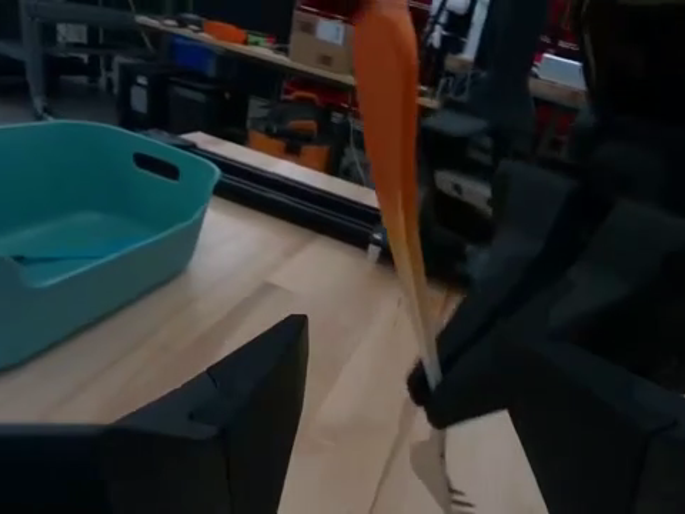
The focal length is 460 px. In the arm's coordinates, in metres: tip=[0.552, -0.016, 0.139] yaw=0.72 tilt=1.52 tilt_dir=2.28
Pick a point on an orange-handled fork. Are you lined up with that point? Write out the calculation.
Orange-handled fork: pixel (390, 157)
Going straight down, the gripper lands: below the image
Gap right in the image ≈ -0.018 m
Gap up in the image ≈ -0.015 m (as if seen from straight overhead; perspective puts the point's pixel above the landing spot)
Image right, in the arm's axes = (cos(yaw), sin(yaw)) = (cos(0.72), sin(0.72)) = (0.752, 0.659)
Image up, in the arm's axes = (-sin(yaw), cos(yaw)) = (-0.659, 0.752)
Move = gap right * image right + gap up * image up = -0.018 * (0.752, 0.659) + (-0.015) * (-0.659, 0.752) = (-0.004, -0.023) m
New position = tip + move = (0.552, -0.016) + (-0.004, -0.023) = (0.548, -0.039) m
Length of the move = sqrt((-0.004)^2 + (-0.023)^2) = 0.023 m
Lined up (within 0.02 m)? 0.023 >= 0.02, so no
